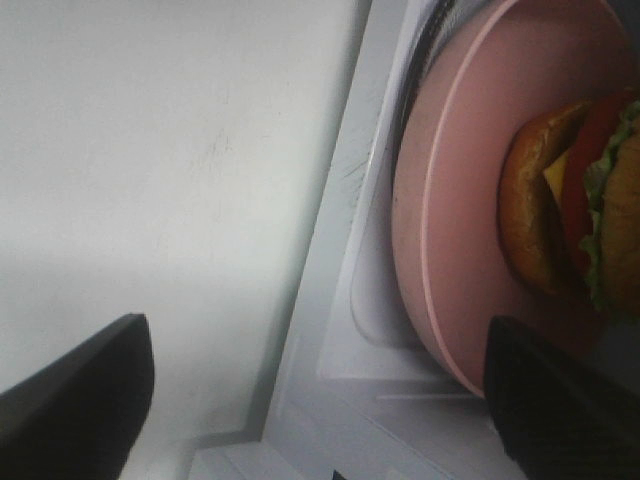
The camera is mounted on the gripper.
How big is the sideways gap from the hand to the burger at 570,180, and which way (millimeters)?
right: 115 mm
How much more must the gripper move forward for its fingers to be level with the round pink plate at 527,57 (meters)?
0.171 m
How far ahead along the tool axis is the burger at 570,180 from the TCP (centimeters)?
11.3 cm
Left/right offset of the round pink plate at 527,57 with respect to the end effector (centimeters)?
right: 11.1 cm
